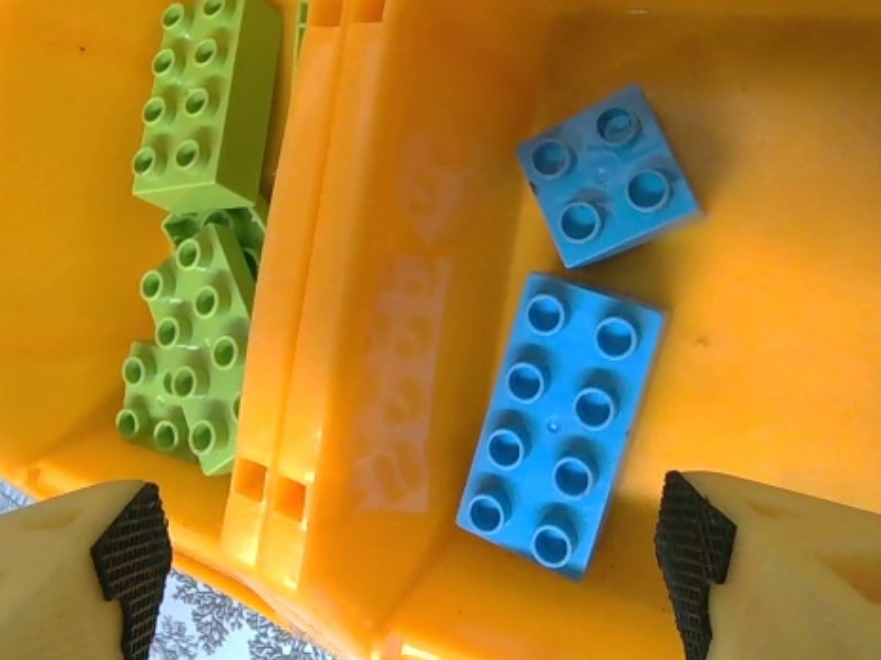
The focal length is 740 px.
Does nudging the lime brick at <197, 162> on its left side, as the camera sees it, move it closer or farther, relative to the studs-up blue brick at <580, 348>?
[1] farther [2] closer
2

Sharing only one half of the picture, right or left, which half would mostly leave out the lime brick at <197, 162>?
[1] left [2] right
2

